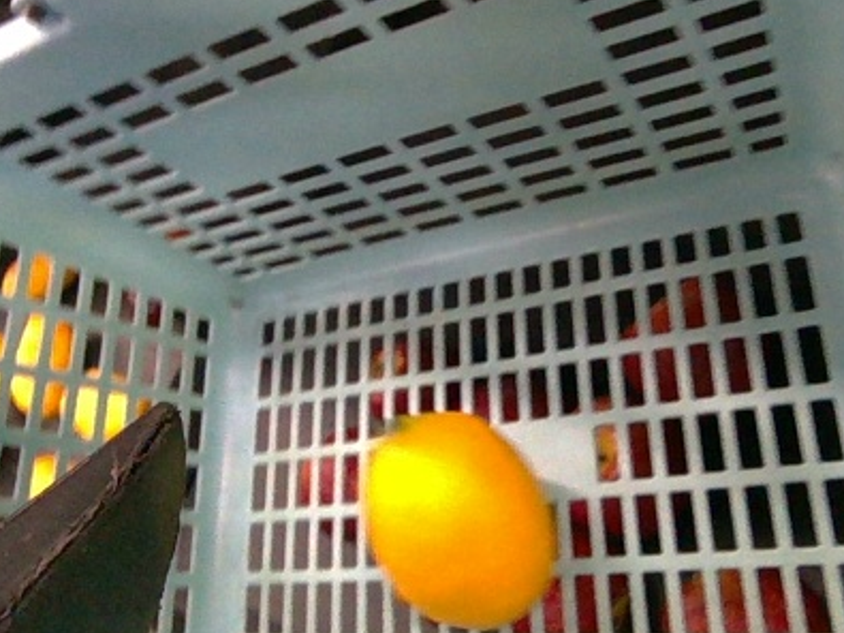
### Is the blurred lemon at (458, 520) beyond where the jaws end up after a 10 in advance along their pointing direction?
no

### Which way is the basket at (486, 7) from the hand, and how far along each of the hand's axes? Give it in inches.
left: 0.1 in; up: 0.1 in; forward: 7.6 in

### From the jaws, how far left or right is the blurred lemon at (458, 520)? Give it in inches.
left: 0.4 in

